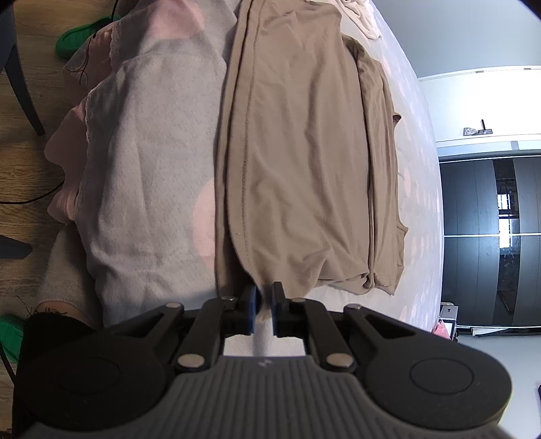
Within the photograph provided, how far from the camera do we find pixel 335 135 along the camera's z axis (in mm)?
260

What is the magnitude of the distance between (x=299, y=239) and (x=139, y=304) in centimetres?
13.2

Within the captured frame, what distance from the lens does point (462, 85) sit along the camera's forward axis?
5.858ft

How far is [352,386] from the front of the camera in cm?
4.6

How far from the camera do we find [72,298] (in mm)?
149

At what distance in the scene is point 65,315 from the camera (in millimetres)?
137

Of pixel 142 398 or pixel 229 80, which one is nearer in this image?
pixel 142 398

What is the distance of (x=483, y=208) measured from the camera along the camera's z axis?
5.906 feet

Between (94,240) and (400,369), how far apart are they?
0.164 metres

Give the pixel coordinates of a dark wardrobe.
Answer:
[490, 236]

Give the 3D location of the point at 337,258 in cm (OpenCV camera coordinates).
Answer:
(7.1, 3.1, 24.8)

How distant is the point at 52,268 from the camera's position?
0.160 m

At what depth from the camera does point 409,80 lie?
86.9 centimetres

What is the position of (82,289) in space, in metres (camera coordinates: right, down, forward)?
(-0.145, 0.049, 0.156)

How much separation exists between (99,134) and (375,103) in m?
0.392

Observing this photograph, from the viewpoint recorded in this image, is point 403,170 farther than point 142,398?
Yes

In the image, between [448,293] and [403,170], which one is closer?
[403,170]

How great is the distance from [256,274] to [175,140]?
102 mm

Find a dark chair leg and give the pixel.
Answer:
[20, 84]
